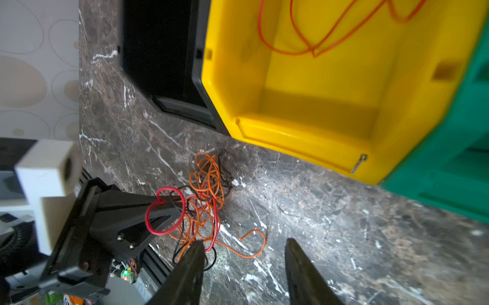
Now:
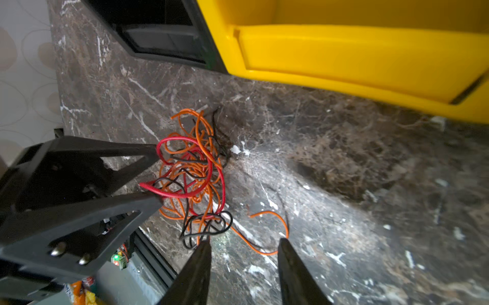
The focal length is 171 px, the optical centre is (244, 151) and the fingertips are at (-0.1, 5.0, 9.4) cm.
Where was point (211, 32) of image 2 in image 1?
[221, 117]
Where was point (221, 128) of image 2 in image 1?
[224, 166]
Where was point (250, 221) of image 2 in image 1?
[246, 238]
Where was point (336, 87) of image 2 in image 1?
[296, 155]
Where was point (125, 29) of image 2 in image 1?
[158, 98]
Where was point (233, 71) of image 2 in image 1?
[235, 137]
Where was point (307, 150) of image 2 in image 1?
[285, 186]
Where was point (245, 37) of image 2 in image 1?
[243, 123]
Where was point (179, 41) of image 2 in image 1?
[198, 113]
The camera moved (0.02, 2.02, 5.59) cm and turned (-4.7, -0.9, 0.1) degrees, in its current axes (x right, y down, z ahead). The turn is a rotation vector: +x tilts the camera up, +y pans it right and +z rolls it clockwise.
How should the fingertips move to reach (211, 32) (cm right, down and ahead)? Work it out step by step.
In image 1: (221, 117)
Lens distortion: small
Without the rotation = (221, 117) rotated by (4.7, 0.9, -0.1) degrees = (223, 102)
Disparity in y = 102 - 32 = 70 px
Pixels from centre = 102 - 151 = -49 px
Depth = (focal length · move down - pixels from centre · move ahead) / disparity = (171 · 2.02 - (-49) · 5.59) / 70 = (345.42 - (-273.91)) / 70 = 619.33 / 70 = 8.8 cm
Right of the camera ≈ -1.7 cm
Down from the camera ≈ -5.8 cm
Offset = (right, down, depth) - fingertips = (-1.7, -5.8, 8.8) - (-0.1, 5.0, 9.4) = (-1.6, -10.8, -0.6) cm
Between the fingers? no
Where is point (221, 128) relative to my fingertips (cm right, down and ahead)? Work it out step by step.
In image 1: (224, 166)
Lens distortion: small, but non-square pixels can throw off triangulation
Estimated depth ≈ 16.2 cm
Right of the camera ≈ -2.2 cm
Down from the camera ≈ -2.0 cm
Offset = (right, down, depth) - fingertips = (-2.2, -2.0, 16.2) - (-0.1, 5.0, 9.4) = (-2.1, -7.0, 6.8) cm
Between the fingers? no
